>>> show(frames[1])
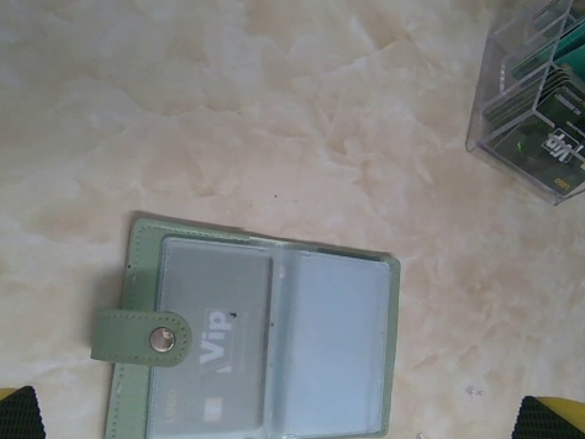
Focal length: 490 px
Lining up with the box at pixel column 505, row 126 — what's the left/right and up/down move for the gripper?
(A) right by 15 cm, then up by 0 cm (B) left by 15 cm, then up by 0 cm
A
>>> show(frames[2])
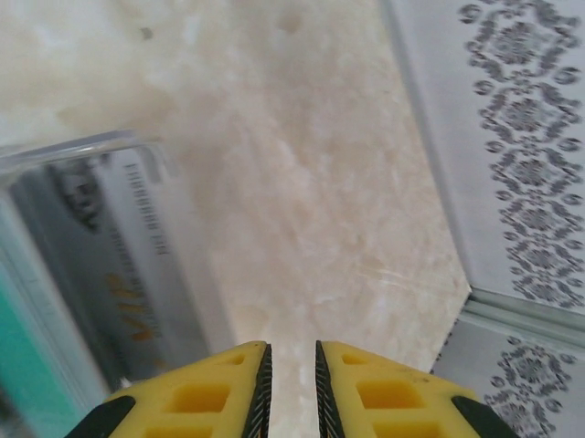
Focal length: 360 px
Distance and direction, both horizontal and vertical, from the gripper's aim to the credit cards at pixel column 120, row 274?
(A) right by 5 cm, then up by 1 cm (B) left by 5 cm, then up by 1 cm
B
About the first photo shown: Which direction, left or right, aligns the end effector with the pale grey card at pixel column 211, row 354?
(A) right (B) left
B
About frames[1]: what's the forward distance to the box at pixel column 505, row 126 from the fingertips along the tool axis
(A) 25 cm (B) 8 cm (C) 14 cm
A
